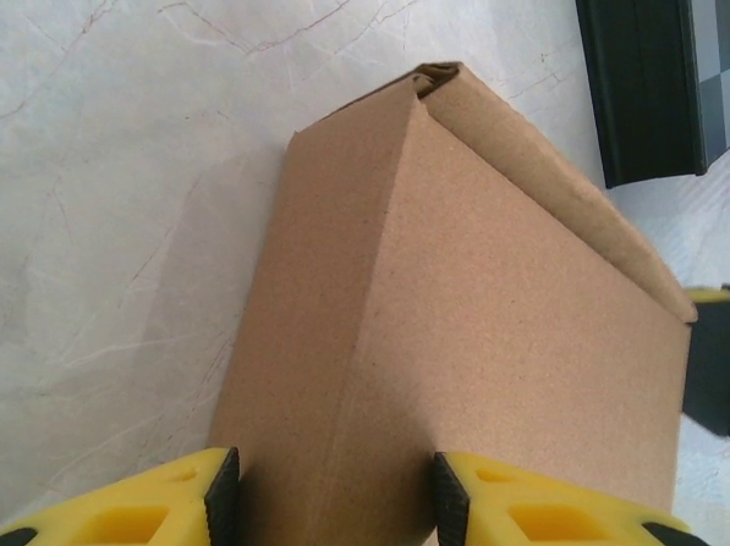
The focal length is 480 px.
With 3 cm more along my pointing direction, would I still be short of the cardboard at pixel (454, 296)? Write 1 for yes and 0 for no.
0
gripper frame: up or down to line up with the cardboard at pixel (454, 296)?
up
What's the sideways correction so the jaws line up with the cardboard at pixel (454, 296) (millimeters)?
24 mm right
